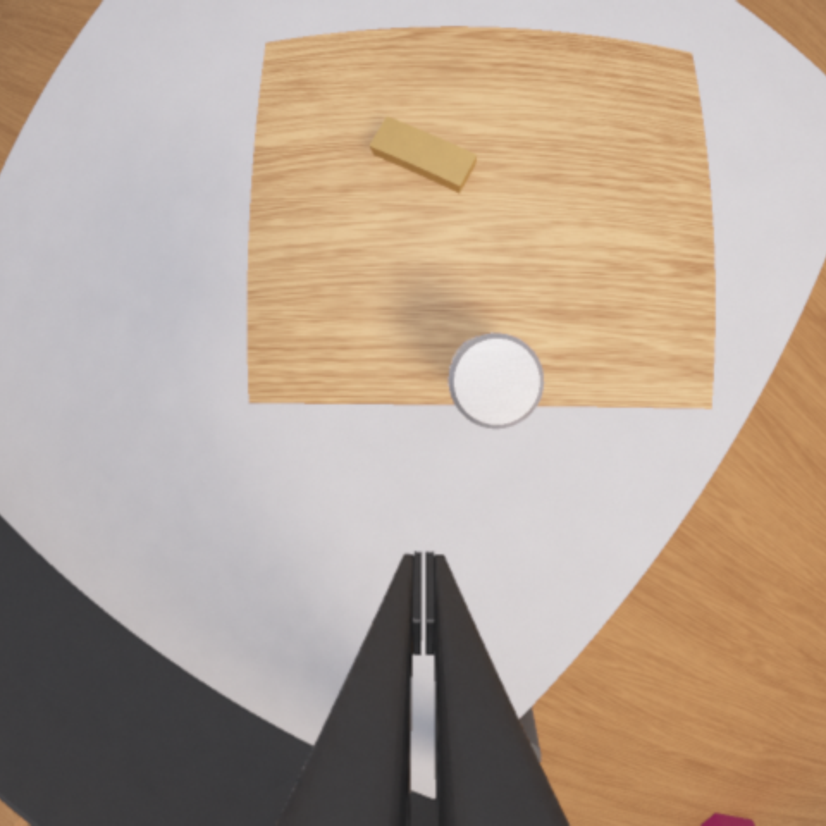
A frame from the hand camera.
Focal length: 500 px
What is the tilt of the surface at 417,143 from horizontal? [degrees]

0 deg

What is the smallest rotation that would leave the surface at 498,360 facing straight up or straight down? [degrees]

0 deg

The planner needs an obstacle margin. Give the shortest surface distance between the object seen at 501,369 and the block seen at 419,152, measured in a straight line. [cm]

13.5 centimeters

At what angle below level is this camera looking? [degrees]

81 deg

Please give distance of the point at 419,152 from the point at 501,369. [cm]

22.3 centimeters

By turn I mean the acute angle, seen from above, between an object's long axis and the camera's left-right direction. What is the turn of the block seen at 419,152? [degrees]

27 deg

